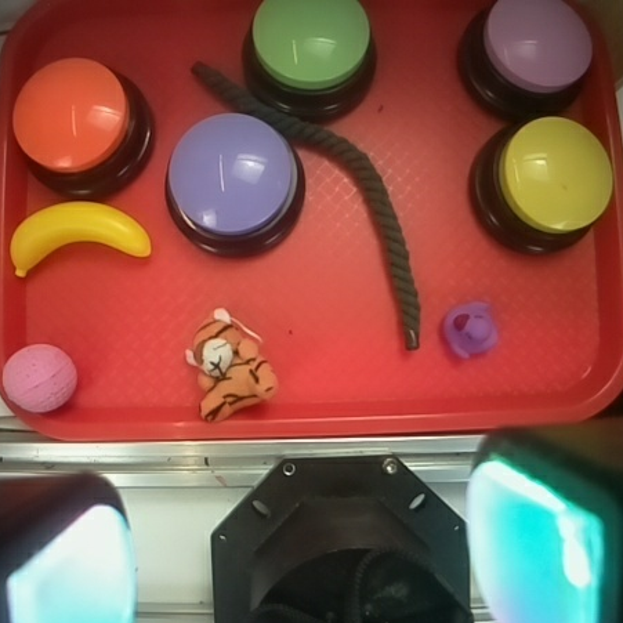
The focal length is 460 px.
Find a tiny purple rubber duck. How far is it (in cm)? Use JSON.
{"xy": [471, 330], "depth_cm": 28.2}
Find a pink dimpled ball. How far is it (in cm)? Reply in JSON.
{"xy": [39, 377], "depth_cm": 27.2}
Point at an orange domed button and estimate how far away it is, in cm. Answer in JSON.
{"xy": [78, 118], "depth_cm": 26.7}
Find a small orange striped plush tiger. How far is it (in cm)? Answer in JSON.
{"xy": [229, 368], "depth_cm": 27.1}
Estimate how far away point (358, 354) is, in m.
0.30
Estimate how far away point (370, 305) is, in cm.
30.0
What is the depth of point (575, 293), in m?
0.30
